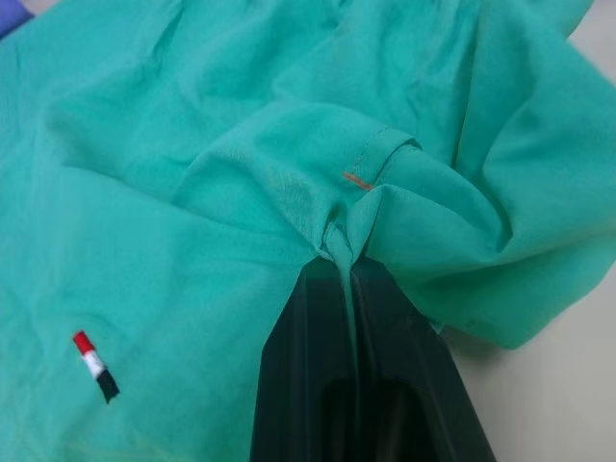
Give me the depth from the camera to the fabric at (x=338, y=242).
0.090 m
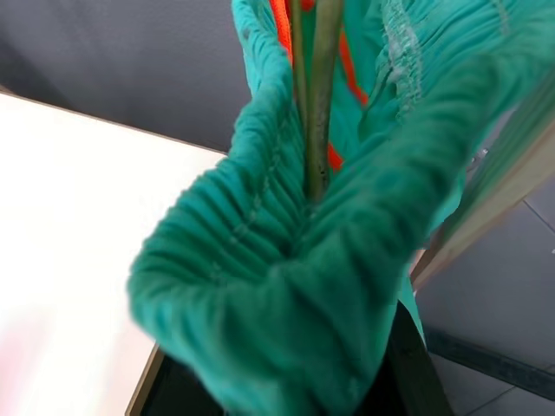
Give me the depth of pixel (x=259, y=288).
0.081 m
